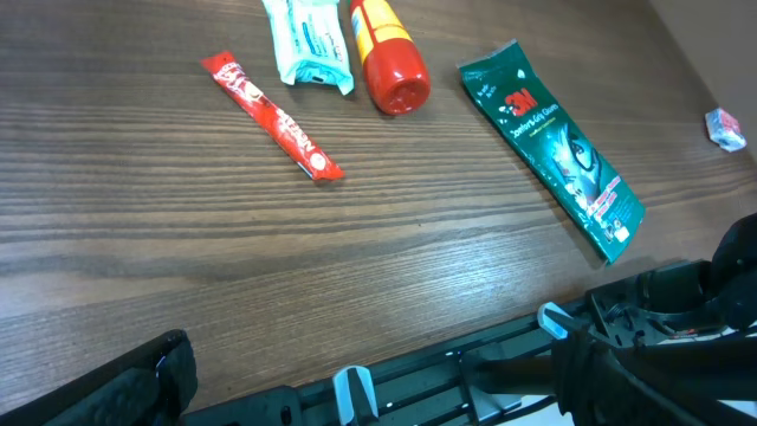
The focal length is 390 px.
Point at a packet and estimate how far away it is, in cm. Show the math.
Position in the image: (509, 92)
Opposite edges: (484, 56), (629, 244)
Apparent size = √((629 − 484)² + (244 − 56)²) = 237 px
Physical size ≈ 28.9 cm
Depth = focal length × physical size ÷ apparent size = 390 × 28.9 ÷ 237 = 47.6 cm
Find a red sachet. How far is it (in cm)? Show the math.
Position in the image: (322, 169)
Opposite edges: (213, 57), (330, 179)
Apparent size = √((330 − 213)² + (179 − 57)²) = 169 px
Physical size ≈ 14.8 cm
Depth = focal length × physical size ÷ apparent size = 390 × 14.8 ÷ 169 = 34.2 cm
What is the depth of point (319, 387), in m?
0.259
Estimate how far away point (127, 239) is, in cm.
26.5
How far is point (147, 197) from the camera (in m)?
0.280
